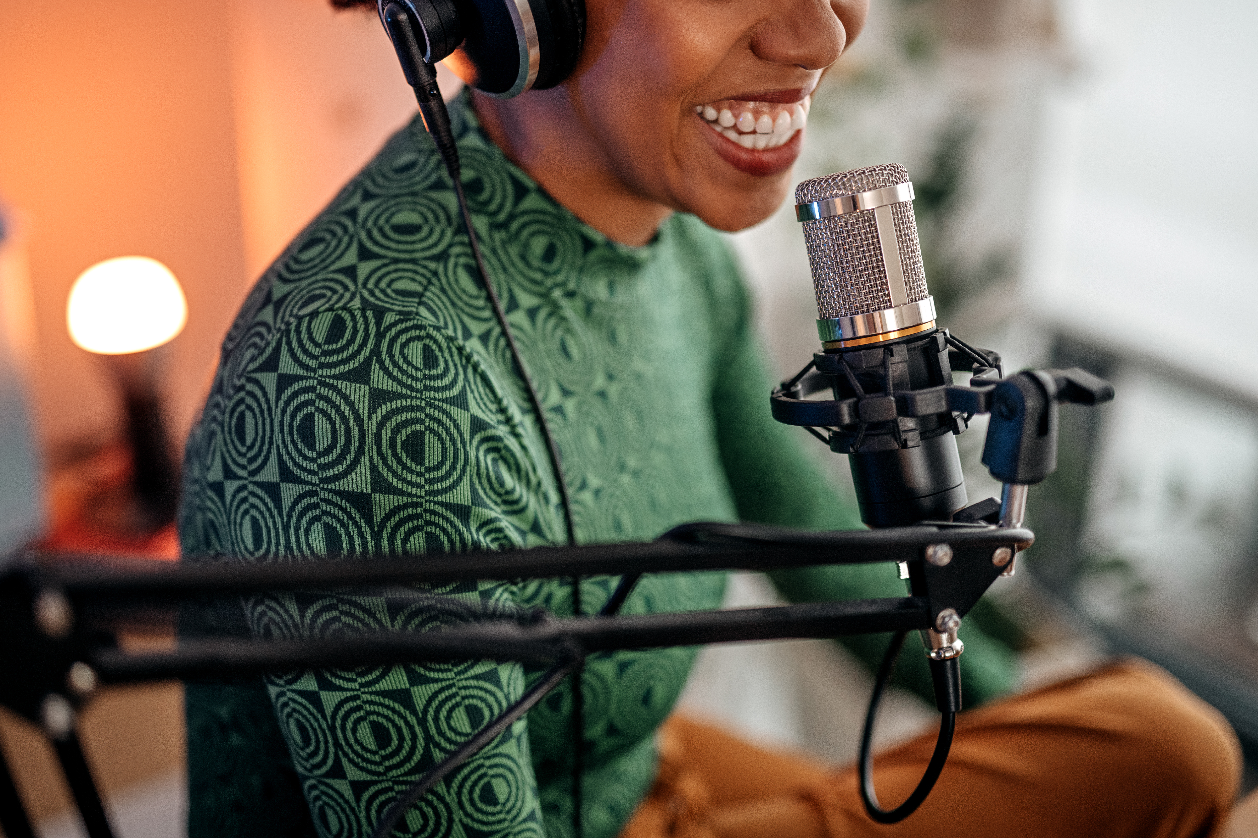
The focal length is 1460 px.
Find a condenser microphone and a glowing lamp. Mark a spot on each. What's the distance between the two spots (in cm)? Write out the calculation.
Condenser microphone: pixel (881, 342), depth ≈ 64.4 cm
Glowing lamp: pixel (126, 340), depth ≈ 137.9 cm
Offset across the image ≈ 58.7 cm
Depth offset = 137.9 − 64.4 = 73.5 cm
Distance = √(offset across the image² + depth offset²) = √(58.7² + 73.5²) = 94.1 cm
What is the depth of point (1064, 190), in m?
1.89
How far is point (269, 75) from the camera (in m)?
1.34
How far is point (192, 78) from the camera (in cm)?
148.8
